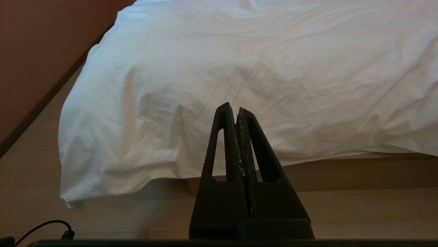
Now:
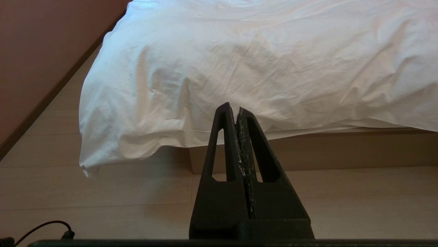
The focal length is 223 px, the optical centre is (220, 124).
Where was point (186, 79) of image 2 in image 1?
[179, 105]
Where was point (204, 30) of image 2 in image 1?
[200, 48]
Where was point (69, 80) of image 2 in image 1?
[61, 89]
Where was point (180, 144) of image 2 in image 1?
[174, 175]
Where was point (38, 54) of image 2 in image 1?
[26, 63]
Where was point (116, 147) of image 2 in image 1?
[99, 182]
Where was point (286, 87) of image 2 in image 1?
[296, 115]
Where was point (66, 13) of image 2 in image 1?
[57, 18]
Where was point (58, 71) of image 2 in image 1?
[49, 80]
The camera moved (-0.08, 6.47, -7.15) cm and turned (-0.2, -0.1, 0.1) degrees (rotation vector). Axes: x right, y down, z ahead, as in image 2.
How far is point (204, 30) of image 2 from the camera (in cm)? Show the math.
Match in image 1: (200, 48)
Lens distortion: small
With the camera's turn undone = (200, 48) rotated by (0.2, 0.1, -0.1) degrees = (200, 47)
Disparity in y = 47 - 30 = 17 px
Pixels from centre = 47 - 124 = -77 px
Depth = (focal length · move down - pixels from centre · move ahead) / disparity = (223 · 6.47 - (-77) · (-7.15)) / 17 = (1442.81 - 550.55) / 17 = 892.26 / 17 = 52.5 cm
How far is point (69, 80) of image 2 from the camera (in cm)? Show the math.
Match in image 1: (61, 89)
Lens distortion: small
With the camera's turn undone = (61, 89) rotated by (0.2, 0.1, -0.1) degrees = (61, 89)
Disparity in y = 89 - 80 = 9 px, too small to triangulate
Depth by eye ≈ 142.5 cm
